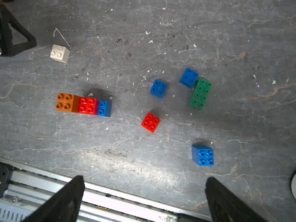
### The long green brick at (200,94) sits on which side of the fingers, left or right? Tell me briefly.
Right, as far as I can tell.

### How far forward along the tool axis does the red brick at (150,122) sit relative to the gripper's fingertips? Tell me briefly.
Something like 16.5cm.

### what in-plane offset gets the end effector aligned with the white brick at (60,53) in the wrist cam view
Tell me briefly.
Approximately 21.0cm left and 6.9cm up.

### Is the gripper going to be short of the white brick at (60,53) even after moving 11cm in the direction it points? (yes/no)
yes

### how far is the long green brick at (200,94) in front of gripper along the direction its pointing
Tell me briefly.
About 21.2cm.

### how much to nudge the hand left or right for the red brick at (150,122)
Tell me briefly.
I'd say 0.6cm right.

